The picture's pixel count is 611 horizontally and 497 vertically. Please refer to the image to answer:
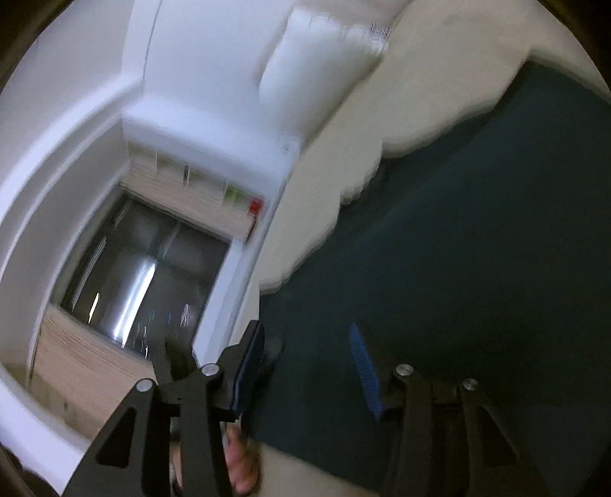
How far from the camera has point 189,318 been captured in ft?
6.957

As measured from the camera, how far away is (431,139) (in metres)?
0.203

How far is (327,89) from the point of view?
789 millimetres

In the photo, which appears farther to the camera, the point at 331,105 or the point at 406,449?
the point at 331,105

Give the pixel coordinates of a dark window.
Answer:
[145,268]

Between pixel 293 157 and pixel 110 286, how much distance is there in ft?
7.360

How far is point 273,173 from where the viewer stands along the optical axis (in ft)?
6.233

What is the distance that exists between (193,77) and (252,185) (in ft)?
4.038

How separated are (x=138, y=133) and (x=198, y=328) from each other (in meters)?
2.055

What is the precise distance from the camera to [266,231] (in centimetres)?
161.7

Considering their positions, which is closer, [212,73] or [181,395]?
[181,395]

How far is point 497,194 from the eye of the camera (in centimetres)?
11.1

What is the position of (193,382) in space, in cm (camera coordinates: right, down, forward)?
(-3.9, 4.1, 6.7)

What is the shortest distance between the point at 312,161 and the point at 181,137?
5.127 feet

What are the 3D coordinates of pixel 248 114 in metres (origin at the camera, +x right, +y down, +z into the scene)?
(-0.519, -1.326, 1.740)

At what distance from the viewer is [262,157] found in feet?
6.229

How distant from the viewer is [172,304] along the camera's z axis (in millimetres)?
2080

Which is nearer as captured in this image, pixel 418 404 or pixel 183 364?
pixel 418 404
